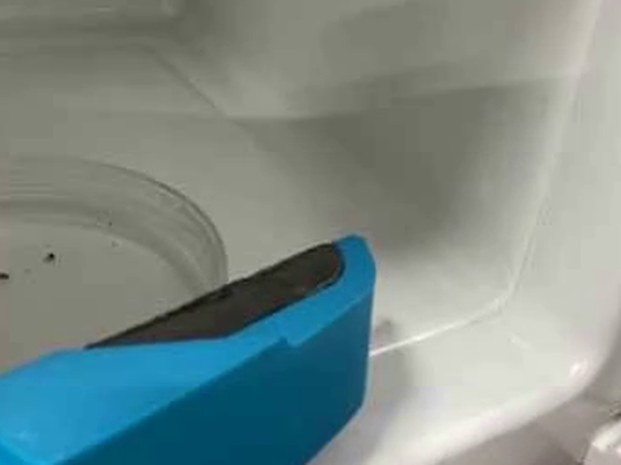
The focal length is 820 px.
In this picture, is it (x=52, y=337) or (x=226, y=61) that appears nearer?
(x=52, y=337)

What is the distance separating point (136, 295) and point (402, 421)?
0.07m

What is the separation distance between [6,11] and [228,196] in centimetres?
13.5

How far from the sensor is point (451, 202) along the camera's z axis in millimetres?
226

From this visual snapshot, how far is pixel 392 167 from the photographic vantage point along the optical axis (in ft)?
0.80

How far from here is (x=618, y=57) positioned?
173mm

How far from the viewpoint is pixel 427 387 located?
19.2 cm

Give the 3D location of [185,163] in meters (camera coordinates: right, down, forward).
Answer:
(-0.038, -0.021, 0.255)

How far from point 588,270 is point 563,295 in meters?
0.01

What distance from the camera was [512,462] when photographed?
0.626 ft

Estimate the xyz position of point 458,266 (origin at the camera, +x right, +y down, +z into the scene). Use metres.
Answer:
(0.040, 0.009, 0.223)

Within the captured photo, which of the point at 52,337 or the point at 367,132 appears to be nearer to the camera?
the point at 52,337

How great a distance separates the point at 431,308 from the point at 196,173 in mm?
84

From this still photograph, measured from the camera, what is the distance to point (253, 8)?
293 millimetres

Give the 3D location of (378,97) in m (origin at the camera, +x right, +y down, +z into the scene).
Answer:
(0.020, -0.040, 0.245)

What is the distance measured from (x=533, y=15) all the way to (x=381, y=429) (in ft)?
0.33

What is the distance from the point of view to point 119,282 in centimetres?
19.9

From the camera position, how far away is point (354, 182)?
0.833 feet

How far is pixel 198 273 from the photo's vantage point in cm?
20.4

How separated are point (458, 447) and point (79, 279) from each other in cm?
9.4
